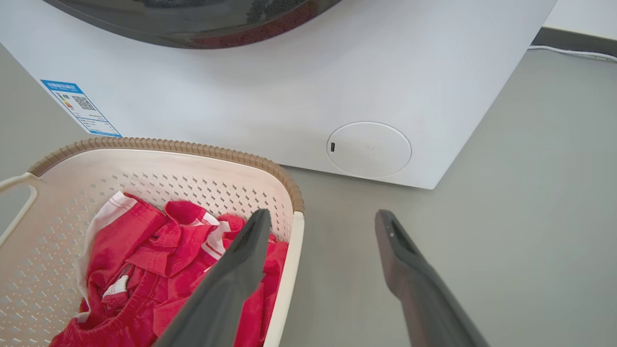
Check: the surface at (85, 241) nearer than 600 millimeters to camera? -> Yes.
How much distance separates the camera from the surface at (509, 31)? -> Approximately 183 millimeters.
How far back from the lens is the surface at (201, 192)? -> Approximately 303 millimeters.
